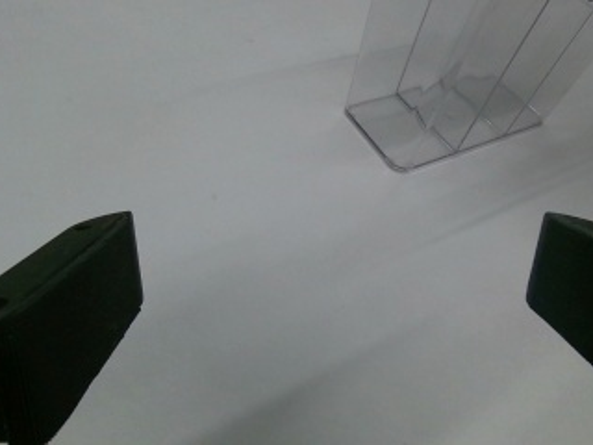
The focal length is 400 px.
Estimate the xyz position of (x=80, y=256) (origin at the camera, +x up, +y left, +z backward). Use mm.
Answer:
(-6, 38, -72)

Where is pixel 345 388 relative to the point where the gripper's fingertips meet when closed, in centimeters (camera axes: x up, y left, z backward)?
(-5.5, -0.5, -3.6)

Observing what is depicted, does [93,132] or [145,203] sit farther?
[93,132]

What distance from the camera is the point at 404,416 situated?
0.145m

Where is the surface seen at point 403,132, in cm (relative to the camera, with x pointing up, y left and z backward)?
(4.6, -5.5, -20.6)

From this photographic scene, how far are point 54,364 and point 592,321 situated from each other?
3.83 inches

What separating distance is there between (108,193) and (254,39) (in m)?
0.155

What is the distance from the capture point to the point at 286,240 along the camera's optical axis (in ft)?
0.603

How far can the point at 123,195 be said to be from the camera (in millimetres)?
188

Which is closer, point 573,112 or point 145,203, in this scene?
point 145,203

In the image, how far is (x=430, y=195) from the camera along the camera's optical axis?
0.210m

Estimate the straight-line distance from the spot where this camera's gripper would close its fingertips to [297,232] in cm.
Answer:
7.6

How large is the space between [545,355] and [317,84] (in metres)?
0.193

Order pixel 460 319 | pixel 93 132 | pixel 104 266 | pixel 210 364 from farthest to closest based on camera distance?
pixel 93 132 > pixel 460 319 > pixel 210 364 > pixel 104 266

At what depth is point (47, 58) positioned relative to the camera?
0.787 ft

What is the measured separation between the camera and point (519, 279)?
7.30 inches

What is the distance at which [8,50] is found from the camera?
239 mm

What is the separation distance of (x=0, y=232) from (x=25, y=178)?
0.030 m

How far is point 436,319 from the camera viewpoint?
169 millimetres

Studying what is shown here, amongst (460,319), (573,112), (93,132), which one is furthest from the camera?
(573,112)

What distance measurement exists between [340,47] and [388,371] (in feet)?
0.735

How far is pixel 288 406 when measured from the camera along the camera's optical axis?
0.143 meters

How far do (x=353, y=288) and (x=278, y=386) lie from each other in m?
0.052

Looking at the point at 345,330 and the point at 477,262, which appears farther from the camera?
the point at 477,262

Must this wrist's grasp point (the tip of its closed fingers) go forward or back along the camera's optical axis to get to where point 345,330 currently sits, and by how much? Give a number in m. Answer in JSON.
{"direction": "forward", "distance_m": 0.049}

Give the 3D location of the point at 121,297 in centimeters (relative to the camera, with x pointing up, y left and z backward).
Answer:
(-1.5, 3.6, -8.3)

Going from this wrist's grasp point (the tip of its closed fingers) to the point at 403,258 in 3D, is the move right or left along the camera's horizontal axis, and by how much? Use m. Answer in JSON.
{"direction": "right", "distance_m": 0.036}
